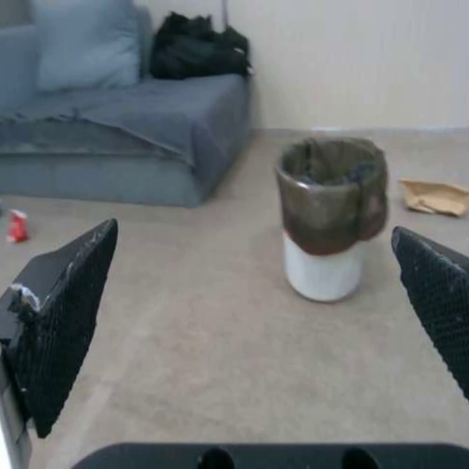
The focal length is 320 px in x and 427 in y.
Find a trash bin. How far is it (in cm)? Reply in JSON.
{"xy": [347, 199], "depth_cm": 67.2}
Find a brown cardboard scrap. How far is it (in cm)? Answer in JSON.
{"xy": [428, 197], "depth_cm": 102.7}
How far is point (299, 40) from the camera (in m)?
1.590
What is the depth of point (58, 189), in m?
1.504
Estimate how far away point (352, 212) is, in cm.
68.6
